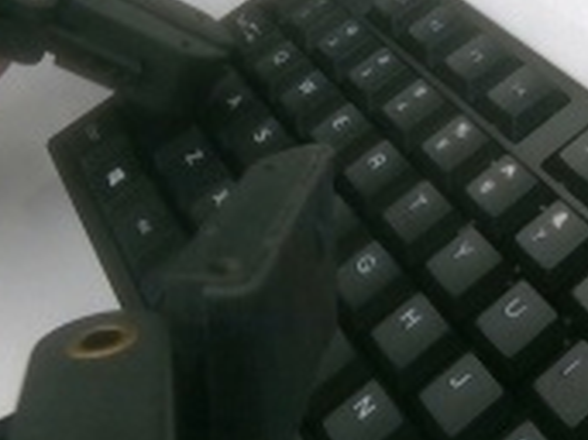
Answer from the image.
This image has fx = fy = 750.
1. What's the range from the camera to the spot at x=91, y=139?
Options: 24.8 centimeters | 51.0 centimeters
24.8 centimeters
2. Which of the two, the spot at x=379, y=397 or the spot at x=252, y=259, is further from the camera?
Options: the spot at x=379, y=397 | the spot at x=252, y=259
the spot at x=379, y=397
3. i need the depth for the spot at x=445, y=335
Options: 16.1 centimeters | 7.3 centimeters | 77.7 centimeters | 35.3 centimeters
16.1 centimeters
